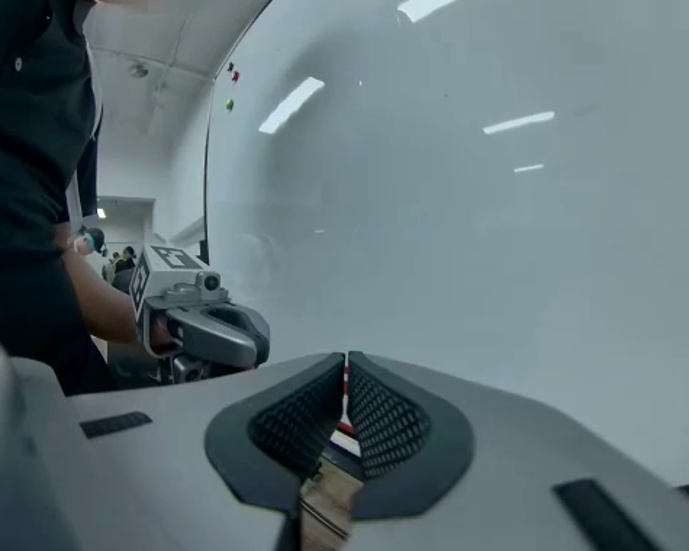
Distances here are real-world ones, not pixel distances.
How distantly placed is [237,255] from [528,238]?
47.9 cm

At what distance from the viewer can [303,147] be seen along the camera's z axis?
10.25 inches

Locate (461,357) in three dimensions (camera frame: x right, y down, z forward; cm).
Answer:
(9.5, 6.9, 16.3)

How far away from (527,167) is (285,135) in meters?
0.311

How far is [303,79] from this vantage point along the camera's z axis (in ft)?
0.798

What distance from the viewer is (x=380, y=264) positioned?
20.7cm

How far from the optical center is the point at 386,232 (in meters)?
0.198

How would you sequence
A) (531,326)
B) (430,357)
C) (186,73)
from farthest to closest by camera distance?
(186,73)
(430,357)
(531,326)

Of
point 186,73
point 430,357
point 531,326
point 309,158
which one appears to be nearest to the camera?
point 531,326

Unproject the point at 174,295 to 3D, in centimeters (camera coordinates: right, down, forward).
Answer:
(-17.3, 2.3, 19.4)

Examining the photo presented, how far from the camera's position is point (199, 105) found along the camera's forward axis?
1663mm

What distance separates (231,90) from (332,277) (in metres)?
0.573

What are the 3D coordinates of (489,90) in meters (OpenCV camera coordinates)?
(0.110, -0.137, 0.112)

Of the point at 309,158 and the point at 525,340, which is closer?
the point at 525,340

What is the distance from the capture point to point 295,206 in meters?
0.287

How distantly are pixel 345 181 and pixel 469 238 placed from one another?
140 mm

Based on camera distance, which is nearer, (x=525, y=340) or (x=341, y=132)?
(x=525, y=340)

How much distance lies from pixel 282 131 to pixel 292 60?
0.131m

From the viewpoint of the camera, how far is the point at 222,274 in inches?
20.32

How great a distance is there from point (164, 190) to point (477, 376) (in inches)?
152.36

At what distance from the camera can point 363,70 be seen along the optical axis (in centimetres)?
18.0

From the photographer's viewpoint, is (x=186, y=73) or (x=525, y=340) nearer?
(x=525, y=340)

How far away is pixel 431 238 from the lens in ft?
0.556
